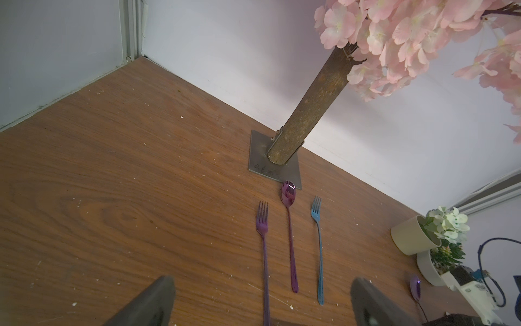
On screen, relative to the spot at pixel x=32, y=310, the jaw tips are higher.
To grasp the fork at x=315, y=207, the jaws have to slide right.
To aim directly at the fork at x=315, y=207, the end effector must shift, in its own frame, down.
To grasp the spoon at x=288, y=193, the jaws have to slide right.
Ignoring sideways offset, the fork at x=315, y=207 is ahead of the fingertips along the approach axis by 32 cm.
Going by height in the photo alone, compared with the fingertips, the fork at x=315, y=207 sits higher.
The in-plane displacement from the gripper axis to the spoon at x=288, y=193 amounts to 7 cm right and 14 cm down.
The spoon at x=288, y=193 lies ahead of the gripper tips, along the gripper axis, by 31 cm.
